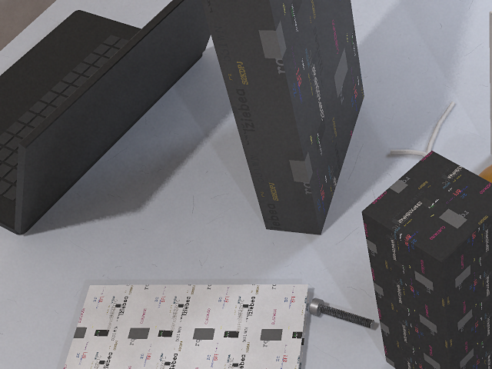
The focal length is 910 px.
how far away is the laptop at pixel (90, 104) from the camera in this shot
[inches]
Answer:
33.1
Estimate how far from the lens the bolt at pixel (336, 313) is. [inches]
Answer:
31.1
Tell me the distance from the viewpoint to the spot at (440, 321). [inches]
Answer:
25.0
